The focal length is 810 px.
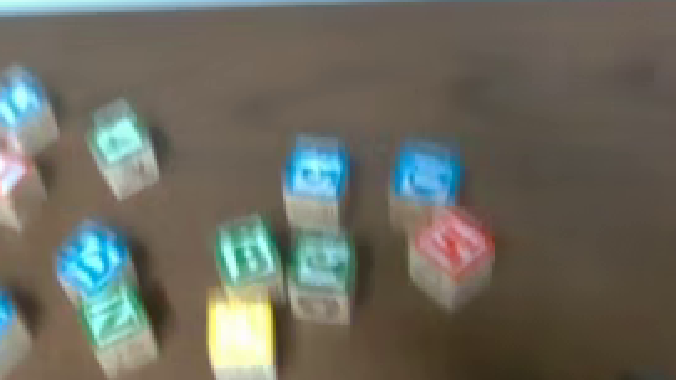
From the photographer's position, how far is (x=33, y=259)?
446 millimetres

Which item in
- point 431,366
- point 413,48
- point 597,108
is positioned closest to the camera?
point 431,366

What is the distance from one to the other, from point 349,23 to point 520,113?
0.13m

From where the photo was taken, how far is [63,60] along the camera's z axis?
0.55 metres

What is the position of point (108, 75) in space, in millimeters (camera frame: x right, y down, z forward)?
(-157, -79, 535)

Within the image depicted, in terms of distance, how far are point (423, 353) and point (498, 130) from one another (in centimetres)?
15.2

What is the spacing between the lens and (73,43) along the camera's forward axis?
0.56 m

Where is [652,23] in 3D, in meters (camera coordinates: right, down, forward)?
(0.191, -0.105, 0.551)

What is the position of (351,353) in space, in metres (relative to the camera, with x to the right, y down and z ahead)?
(0.005, 0.081, 0.412)

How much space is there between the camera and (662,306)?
1.410 feet

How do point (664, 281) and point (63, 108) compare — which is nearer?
point (664, 281)

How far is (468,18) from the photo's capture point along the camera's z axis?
0.56 meters

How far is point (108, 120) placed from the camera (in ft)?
1.67

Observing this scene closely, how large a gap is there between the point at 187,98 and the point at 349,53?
11.0 cm

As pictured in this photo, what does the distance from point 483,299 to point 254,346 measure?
0.12 m

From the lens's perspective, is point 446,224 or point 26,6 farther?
point 26,6

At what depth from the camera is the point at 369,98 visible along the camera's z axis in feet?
1.70

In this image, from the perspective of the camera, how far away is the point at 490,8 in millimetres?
564

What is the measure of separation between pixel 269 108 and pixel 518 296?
0.19 metres

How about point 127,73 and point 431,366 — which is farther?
point 127,73

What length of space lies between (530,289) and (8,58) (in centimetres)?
37.8

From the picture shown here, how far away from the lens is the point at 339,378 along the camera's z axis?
0.40 meters

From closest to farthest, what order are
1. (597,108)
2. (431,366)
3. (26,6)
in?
1. (431,366)
2. (597,108)
3. (26,6)
